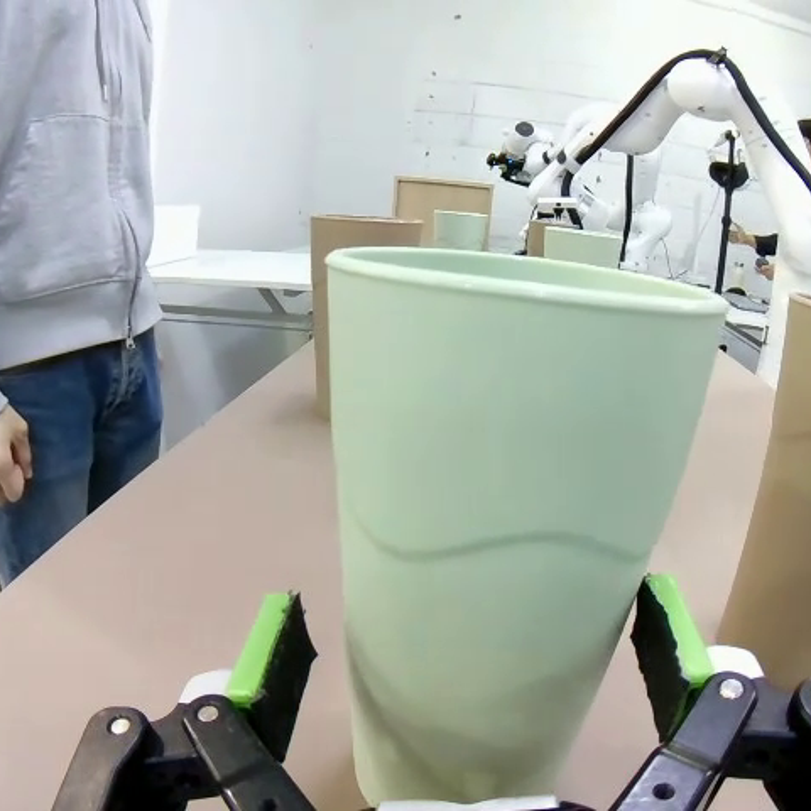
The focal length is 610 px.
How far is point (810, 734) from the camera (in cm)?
7.0
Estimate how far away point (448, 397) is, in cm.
9.3
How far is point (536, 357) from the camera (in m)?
0.08
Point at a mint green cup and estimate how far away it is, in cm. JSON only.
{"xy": [517, 396], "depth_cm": 8.8}
